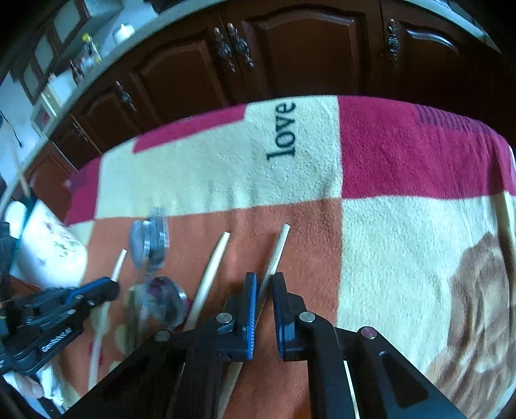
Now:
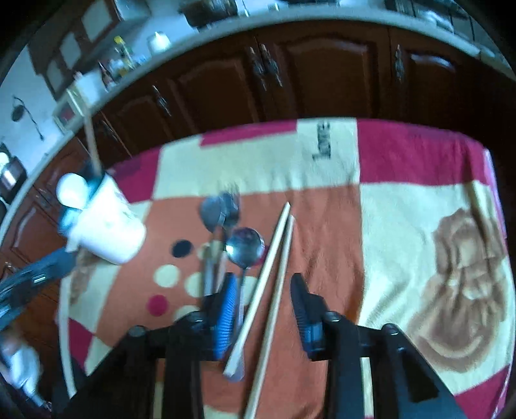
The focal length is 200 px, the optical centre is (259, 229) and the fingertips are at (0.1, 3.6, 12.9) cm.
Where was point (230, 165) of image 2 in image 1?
[162, 175]
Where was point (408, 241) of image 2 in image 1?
[413, 298]
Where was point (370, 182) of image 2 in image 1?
[358, 197]
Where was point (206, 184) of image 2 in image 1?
[139, 201]
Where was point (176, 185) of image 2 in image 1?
[114, 202]
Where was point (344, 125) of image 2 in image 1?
[318, 105]
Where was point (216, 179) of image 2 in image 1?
[149, 195]
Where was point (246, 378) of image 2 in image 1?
out of view
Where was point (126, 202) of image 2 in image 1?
[60, 230]
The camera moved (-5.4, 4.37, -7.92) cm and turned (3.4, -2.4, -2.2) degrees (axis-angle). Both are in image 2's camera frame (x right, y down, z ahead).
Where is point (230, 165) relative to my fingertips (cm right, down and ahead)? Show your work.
Match in image 1: (162, 175)
Lens distortion: too large to triangulate
Depth ≈ 28.4 cm
Right of the camera ≈ -4.4 cm
Down from the camera ≈ -9.6 cm
From the fingertips = (right, down, depth) - fingertips = (-4.4, -9.6, 28.4) - (0.1, 3.6, 12.9) = (-4.5, -13.2, 15.5) cm
Between the fingers? no
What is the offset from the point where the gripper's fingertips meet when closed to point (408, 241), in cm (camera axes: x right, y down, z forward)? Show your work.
Match in image 1: (413, 298)
Lens distortion: too large to triangulate
Depth ≈ 17.1 cm
Right of the camera ≈ 16.0 cm
Down from the camera ≈ 1.3 cm
From the fingertips = (right, down, depth) - fingertips = (16.0, 1.3, 17.1) - (0.1, 3.6, 12.9) = (15.9, -2.3, 4.2) cm
Between the fingers? no
